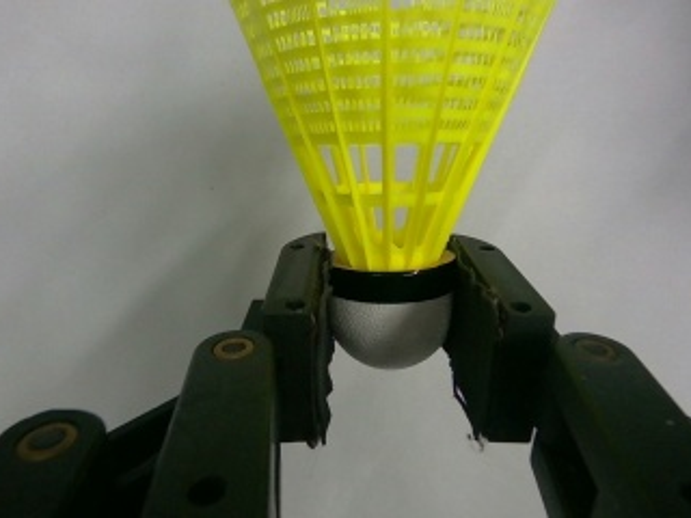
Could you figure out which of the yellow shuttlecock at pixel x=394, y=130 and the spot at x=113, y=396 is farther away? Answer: The spot at x=113, y=396
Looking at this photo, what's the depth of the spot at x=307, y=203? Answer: Approximately 16.4 centimeters
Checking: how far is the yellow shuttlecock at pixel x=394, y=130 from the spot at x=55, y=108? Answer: Approximately 13.6 centimeters
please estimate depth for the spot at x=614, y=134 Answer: Approximately 18.7 centimeters
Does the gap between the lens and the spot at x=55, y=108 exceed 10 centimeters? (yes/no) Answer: Yes
